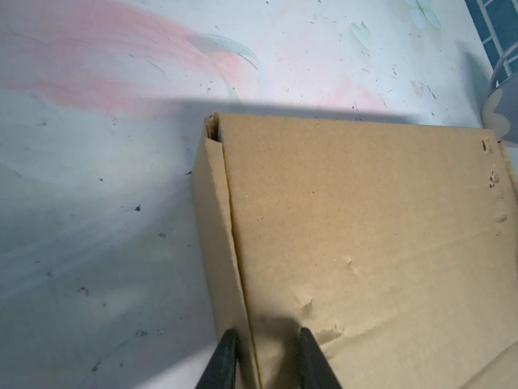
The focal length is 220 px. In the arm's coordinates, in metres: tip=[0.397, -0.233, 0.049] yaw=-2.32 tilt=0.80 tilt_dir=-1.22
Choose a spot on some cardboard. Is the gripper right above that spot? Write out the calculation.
Cardboard: at (367, 239)
Where the gripper would land: (263, 339)
Error right in the picture ≈ 0.061 m
Error up in the picture ≈ 0.042 m
Picture right, in the arm's axes = (cos(yaw), sin(yaw)) = (cos(-2.32), sin(-2.32)) = (-0.681, -0.732)
Picture up, in the arm's axes = (-sin(yaw), cos(yaw)) = (0.732, -0.681)
Move = error right · picture right + error up · picture up = 0.061 · (-0.681, -0.732) + 0.042 · (0.732, -0.681) = (-0.011, -0.073) m
Goal = tip + move = (0.397, -0.233) + (-0.011, -0.073) = (0.386, -0.306) m
Length of the move = √((-0.011)² + (-0.073)²) = 0.074 m
Lined up (within 0.02 m)? 0.074 ≥ 0.02, so no
